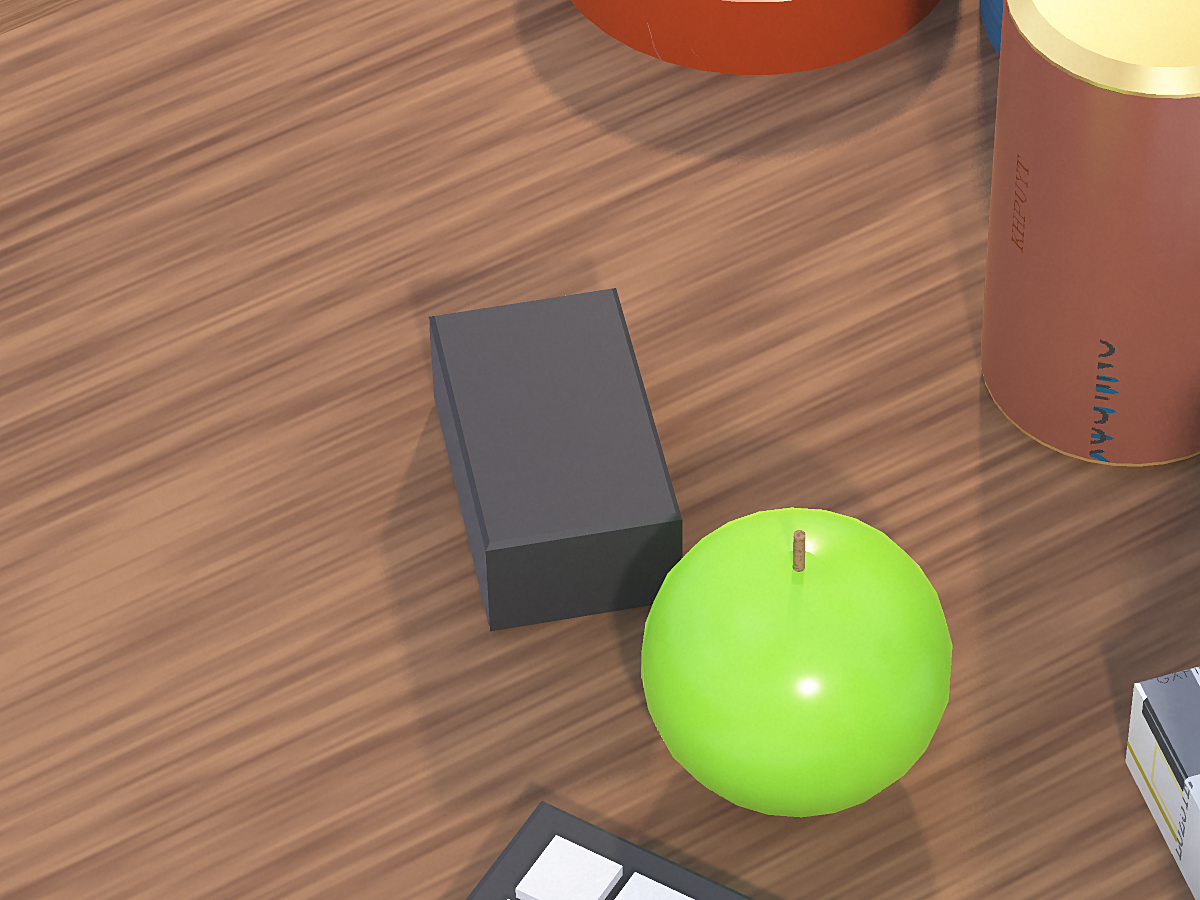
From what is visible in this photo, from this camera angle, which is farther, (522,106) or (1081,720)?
(522,106)

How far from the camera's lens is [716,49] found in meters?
1.078

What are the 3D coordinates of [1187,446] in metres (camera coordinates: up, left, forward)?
(0.001, -0.133, 0.983)

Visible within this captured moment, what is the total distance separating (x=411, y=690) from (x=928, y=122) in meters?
0.217

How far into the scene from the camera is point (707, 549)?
0.903m

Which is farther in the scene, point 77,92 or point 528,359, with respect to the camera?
point 77,92

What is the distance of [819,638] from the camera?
0.883 meters

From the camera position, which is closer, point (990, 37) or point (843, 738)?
point (843, 738)

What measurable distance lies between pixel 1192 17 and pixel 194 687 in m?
0.259

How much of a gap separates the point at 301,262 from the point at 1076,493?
0.196 meters

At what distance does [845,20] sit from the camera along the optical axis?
107.5 centimetres

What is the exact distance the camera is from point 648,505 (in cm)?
94.6

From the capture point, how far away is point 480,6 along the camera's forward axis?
1.102 m

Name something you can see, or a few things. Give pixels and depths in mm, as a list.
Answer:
- block [554, 458]: 956 mm

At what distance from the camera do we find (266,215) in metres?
1.051

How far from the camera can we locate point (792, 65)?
1.081m

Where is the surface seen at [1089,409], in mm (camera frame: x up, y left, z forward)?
(9, -110, 974)

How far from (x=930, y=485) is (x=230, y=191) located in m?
0.193
